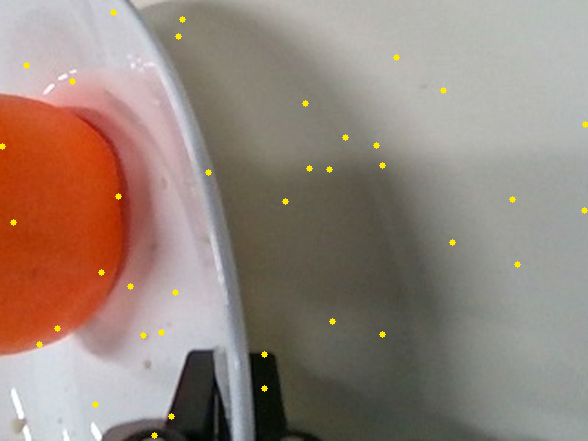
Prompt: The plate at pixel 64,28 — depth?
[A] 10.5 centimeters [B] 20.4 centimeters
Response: [B] 20.4 centimeters

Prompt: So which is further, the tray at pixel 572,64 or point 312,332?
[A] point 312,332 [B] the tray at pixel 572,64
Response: [A] point 312,332

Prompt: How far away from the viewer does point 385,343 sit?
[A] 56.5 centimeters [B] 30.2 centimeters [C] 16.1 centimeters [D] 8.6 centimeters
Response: [C] 16.1 centimeters

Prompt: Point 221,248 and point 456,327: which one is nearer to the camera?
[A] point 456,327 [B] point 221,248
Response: [B] point 221,248

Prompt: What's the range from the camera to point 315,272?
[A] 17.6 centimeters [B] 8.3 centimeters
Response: [A] 17.6 centimeters

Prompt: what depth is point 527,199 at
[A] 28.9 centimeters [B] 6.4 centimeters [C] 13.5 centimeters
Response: [C] 13.5 centimeters

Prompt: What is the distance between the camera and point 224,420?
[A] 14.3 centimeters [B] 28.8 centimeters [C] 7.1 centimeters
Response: [A] 14.3 centimeters

